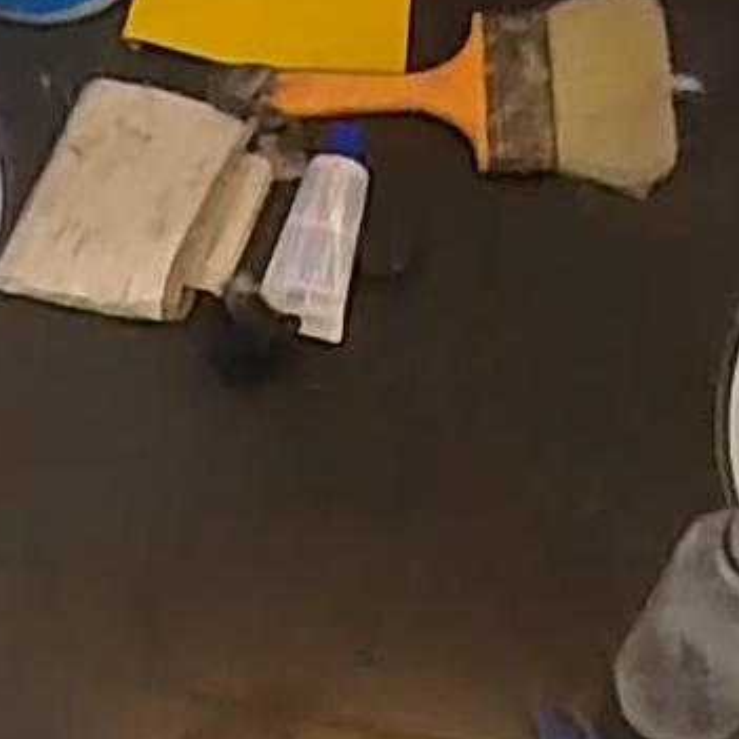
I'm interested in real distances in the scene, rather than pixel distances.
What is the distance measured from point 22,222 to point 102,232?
0.138ft

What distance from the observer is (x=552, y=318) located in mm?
723

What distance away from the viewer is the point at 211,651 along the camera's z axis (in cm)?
65.2

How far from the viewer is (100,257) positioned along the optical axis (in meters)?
0.722

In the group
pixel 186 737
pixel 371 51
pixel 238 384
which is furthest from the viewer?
pixel 371 51

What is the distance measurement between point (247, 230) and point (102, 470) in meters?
0.138

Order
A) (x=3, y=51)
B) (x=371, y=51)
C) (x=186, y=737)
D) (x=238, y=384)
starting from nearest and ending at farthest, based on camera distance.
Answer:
(x=186, y=737) → (x=238, y=384) → (x=371, y=51) → (x=3, y=51)

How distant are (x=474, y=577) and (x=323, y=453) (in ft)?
0.297

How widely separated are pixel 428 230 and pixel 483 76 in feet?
0.306

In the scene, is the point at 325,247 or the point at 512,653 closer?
the point at 512,653

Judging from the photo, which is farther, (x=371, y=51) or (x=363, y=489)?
(x=371, y=51)

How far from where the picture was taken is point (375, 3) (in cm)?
80.0

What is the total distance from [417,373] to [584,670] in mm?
159

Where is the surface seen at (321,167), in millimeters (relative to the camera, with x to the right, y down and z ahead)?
(-24, -100, 733)

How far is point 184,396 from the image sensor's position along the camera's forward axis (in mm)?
697

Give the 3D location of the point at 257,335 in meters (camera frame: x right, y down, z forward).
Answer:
(-0.052, -0.016, 0.697)

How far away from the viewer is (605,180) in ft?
2.442

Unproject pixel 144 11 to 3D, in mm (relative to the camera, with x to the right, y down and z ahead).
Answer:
(-120, -190, 792)

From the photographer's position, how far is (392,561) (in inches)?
26.28

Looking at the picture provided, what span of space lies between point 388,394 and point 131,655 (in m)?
0.168

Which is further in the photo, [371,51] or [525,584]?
[371,51]

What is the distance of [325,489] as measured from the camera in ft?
2.233

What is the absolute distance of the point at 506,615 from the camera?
2.154 feet
